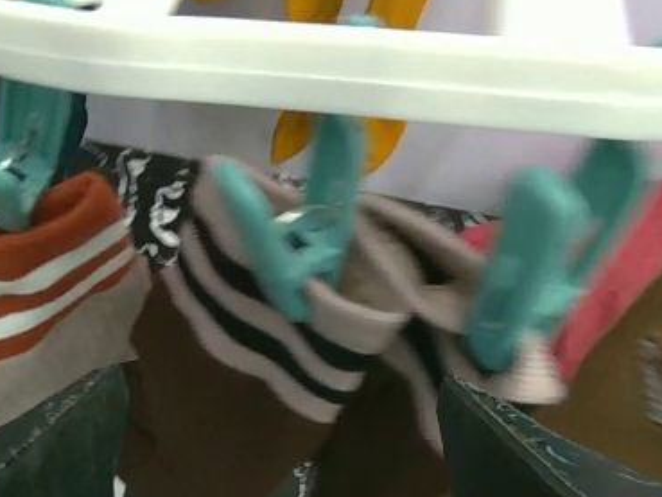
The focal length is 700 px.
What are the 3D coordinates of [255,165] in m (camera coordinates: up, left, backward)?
(0.083, 0.077, -0.717)

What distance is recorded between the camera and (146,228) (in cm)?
61.7

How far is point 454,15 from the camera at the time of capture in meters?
0.604

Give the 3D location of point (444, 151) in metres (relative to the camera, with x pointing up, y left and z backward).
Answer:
(0.097, -0.114, -0.728)

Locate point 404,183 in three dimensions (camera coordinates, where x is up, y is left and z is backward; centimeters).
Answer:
(6.8, -7.7, -75.9)

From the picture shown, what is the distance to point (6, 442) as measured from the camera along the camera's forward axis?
0.340 feet

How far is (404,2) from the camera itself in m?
0.437

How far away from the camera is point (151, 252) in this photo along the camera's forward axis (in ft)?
1.979

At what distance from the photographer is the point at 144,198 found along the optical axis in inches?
25.13

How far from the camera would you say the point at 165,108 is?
2.124 ft

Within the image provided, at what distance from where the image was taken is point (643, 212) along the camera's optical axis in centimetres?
67.0

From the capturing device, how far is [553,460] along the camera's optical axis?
0.095 meters
